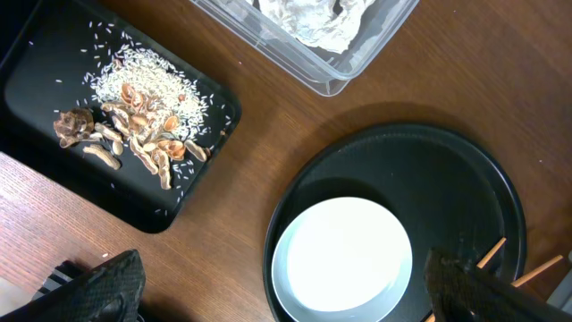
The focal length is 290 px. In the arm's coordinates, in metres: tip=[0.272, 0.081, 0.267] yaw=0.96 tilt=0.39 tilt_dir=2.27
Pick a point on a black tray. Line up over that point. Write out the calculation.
Black tray: at (42, 61)
Going straight down, the gripper lands at: (263, 170)
Offset right in the picture ≈ -0.253 m
Offset up in the picture ≈ 0.127 m
Picture right, in the arm's axes = (cos(yaw), sin(yaw)) = (cos(0.96), sin(0.96)) = (0.574, 0.819)
Picture up, in the arm's axes = (-sin(yaw), cos(yaw)) = (-0.819, 0.574)
Move = offset right × picture right + offset up × picture up = -0.253 × (0.574, 0.819) + 0.127 × (-0.819, 0.574) = (-0.249, -0.134) m
Goal = tip + move = (0.272, 0.081) + (-0.249, -0.134) = (0.023, -0.053) m
Length of the move = √((-0.249)² + (-0.134)²) = 0.283 m
Already lined up (within 0.02 m)? 0.283 ≥ 0.02, so no
